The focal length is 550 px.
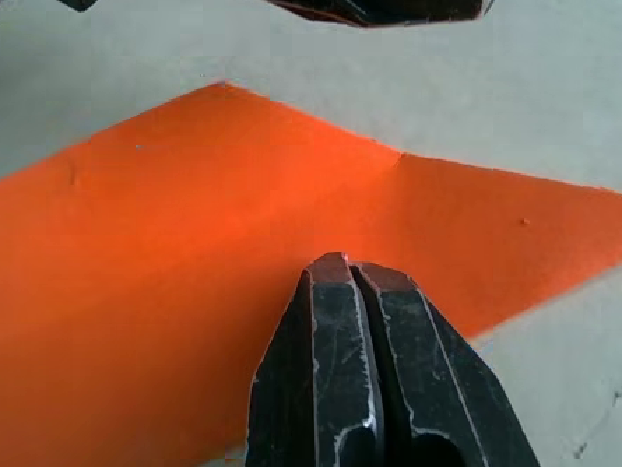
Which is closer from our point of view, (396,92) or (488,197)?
(488,197)

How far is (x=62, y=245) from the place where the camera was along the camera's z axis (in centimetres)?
11.8

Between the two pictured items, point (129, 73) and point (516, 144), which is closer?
point (516, 144)

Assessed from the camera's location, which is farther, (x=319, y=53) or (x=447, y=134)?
(x=319, y=53)

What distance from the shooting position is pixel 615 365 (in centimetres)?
9.5

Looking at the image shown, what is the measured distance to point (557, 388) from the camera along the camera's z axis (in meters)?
0.095

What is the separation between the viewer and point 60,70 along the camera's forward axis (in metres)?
0.165

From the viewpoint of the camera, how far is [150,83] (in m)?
0.154

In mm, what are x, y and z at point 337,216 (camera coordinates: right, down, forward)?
(5, -4, 112)

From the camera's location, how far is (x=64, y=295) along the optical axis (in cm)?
11.2

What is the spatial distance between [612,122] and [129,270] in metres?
0.107

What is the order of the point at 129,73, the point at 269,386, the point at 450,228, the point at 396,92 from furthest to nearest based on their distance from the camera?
the point at 129,73
the point at 396,92
the point at 450,228
the point at 269,386

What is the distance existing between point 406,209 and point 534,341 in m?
0.034

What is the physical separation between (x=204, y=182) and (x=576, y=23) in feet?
0.323

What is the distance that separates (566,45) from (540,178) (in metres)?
0.044

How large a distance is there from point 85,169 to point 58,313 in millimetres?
35

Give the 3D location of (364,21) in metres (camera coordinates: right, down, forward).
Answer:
(0.008, -0.033, 0.083)

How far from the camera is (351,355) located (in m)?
0.066

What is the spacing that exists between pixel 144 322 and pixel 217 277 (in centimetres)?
1.6

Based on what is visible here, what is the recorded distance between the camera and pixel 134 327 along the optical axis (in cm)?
10.6

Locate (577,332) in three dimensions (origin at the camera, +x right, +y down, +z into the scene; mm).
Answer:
(48, 18, 98)

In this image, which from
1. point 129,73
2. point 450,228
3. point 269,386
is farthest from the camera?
point 129,73

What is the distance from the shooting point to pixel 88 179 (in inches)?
4.91
